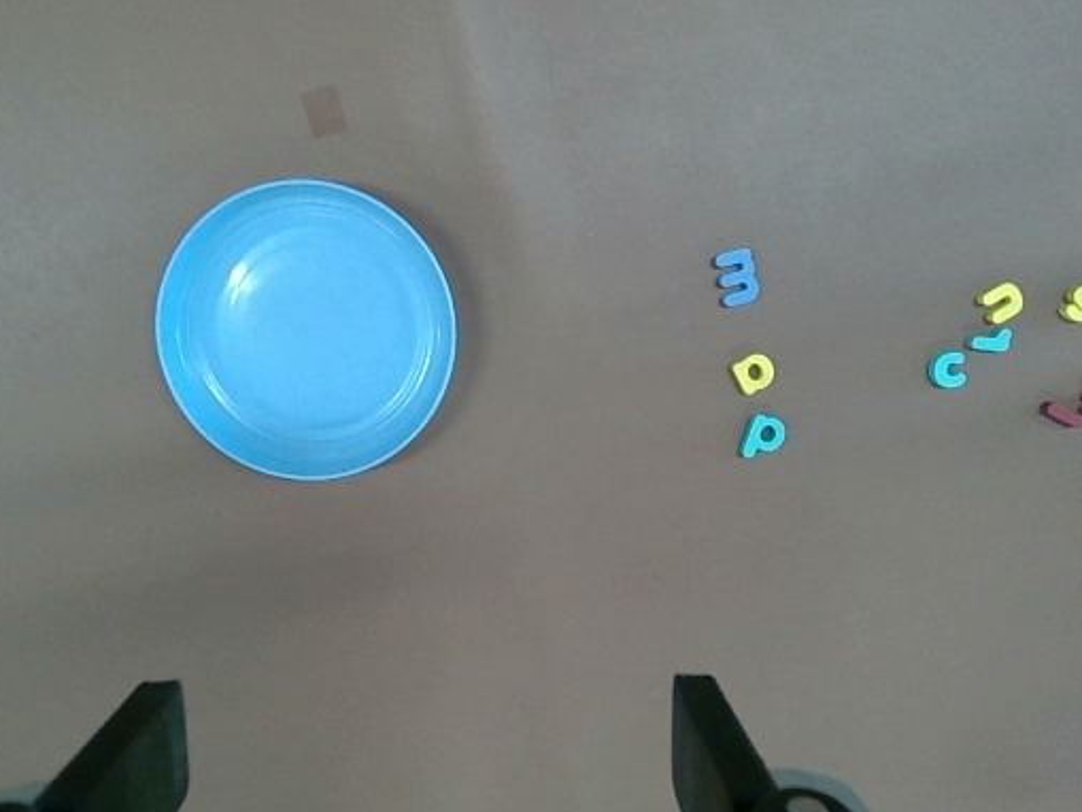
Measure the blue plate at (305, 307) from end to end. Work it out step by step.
Actual span ~ 19.8 cm
Edges: (307, 181), (307, 479)
Apparent span = 479 - 181 = 298 px
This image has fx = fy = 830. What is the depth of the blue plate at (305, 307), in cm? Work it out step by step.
Depth = focal length * actual span / apparent span = 830 * 19.8 / 298 = 55.1 cm
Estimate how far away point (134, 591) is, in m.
0.599
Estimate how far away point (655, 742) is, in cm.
61.4
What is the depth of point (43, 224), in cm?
55.7
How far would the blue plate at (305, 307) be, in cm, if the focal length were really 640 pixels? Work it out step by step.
Depth = focal length * actual span / apparent span = 640 * 19.8 / 298 = 42.5 cm
